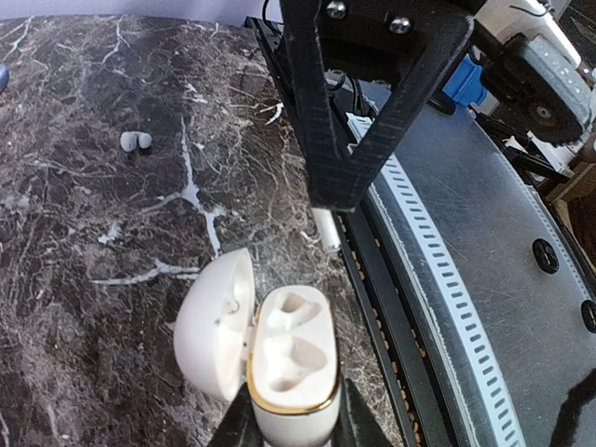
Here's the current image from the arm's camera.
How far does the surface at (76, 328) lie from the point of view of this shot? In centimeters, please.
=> The surface at (76, 328) sits about 14.8 cm away.
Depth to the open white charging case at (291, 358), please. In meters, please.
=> It's about 0.075 m away.
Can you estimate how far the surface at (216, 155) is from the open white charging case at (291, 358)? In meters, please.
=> 0.226 m
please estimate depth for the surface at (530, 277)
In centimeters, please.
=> The depth is 32.5 cm.
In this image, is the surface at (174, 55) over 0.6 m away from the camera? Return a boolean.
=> false
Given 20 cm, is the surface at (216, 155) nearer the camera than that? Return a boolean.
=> false
